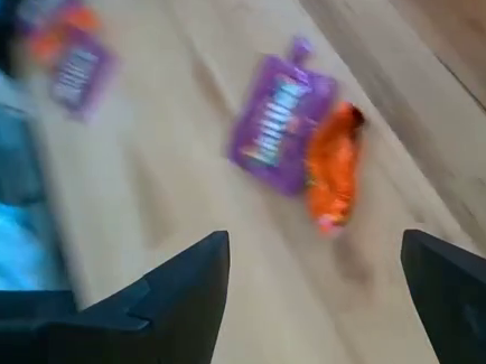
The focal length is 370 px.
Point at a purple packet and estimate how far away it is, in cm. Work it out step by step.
Position in the image: (280, 122)
Opposite edges: (261, 180), (309, 45)
Span in the image = √((309 − 261)² + (180 − 45)²) = 143 px
True span ≈ 9.9 cm
Depth = focal length × true span / span in the image = 370 × 9.9 / 143 = 25.6 cm
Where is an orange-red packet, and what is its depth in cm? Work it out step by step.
Position in the image: (332, 173)
Opposite edges: (325, 231), (339, 103)
Span in the image = √((339 − 325)² + (231 − 103)²) = 129 px
True span ≈ 8.3 cm
Depth = focal length × true span / span in the image = 370 × 8.3 / 129 = 23.8 cm
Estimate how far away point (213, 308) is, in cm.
8.9
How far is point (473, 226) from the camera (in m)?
0.192
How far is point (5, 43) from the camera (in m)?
0.460
